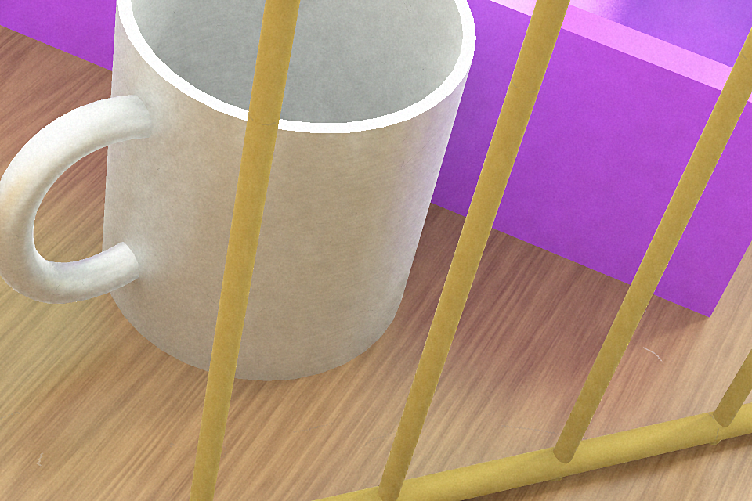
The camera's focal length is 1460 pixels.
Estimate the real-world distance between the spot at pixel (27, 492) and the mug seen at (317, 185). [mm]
roughly 100 millimeters
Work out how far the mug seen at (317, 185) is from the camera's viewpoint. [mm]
roughly 320 millimeters
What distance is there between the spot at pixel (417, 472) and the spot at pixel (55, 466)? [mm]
roughly 88 millimeters
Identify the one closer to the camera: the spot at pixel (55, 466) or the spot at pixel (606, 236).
the spot at pixel (55, 466)
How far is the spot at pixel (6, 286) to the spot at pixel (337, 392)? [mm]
roughly 90 millimeters
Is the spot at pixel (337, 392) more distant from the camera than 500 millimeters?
no
